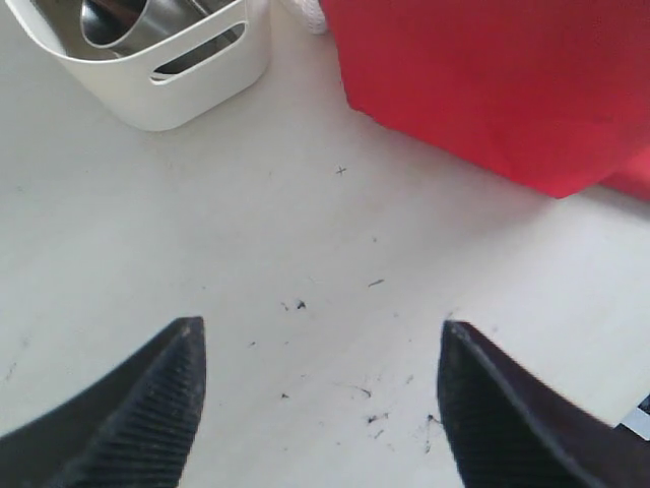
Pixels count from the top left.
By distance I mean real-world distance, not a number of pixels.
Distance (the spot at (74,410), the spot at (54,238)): 39.9 cm
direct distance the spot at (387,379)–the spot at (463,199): 17.3 cm
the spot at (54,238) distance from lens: 42.7 cm
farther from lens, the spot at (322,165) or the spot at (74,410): The spot at (322,165)
